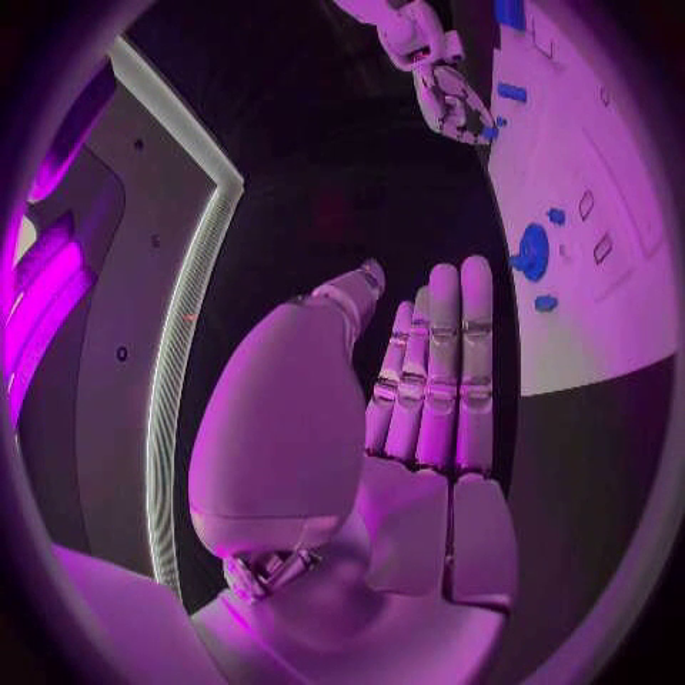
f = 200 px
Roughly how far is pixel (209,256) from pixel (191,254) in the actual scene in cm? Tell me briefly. I get 12.5 centimeters.
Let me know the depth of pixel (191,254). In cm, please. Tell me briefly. I'd estimate 98.6 centimeters.
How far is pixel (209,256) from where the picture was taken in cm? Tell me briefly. Around 109.0 centimeters.
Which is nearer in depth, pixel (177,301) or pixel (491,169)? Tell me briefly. Looks like pixel (491,169).
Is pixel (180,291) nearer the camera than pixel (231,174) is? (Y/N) Y
